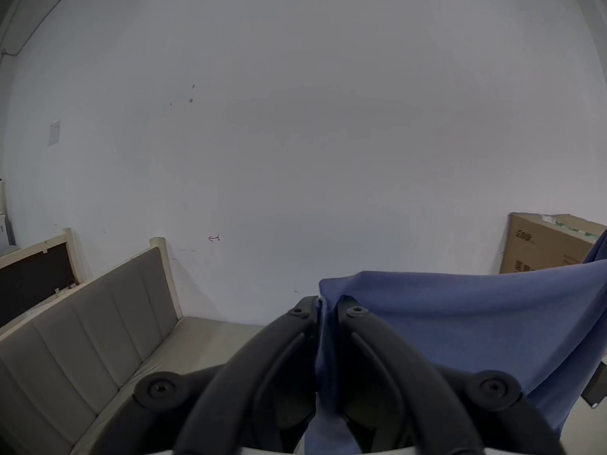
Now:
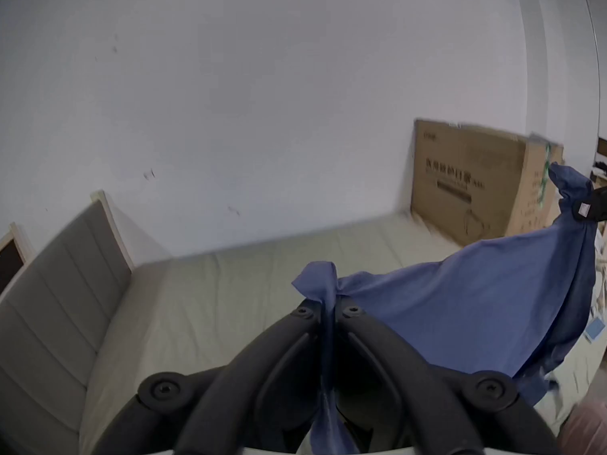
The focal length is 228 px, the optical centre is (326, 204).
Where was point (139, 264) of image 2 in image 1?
[188, 315]
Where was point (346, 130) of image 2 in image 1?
[435, 225]
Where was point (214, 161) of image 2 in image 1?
[286, 240]
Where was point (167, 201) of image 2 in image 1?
[229, 268]
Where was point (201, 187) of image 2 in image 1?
[267, 263]
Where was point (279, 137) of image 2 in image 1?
[361, 226]
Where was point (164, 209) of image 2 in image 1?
[224, 274]
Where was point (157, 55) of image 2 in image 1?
[235, 113]
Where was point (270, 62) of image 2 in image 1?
[360, 140]
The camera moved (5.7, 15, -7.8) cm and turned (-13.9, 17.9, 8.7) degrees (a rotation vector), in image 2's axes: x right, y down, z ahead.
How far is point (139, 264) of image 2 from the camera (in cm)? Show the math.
Same point in image 1: (188, 315)
Lens distortion: too large to triangulate
Estimated depth ≈ 81.6 cm
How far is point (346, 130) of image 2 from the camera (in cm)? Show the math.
Same point in image 1: (435, 225)
Lens distortion: too large to triangulate
Estimated depth ≈ 95.6 cm
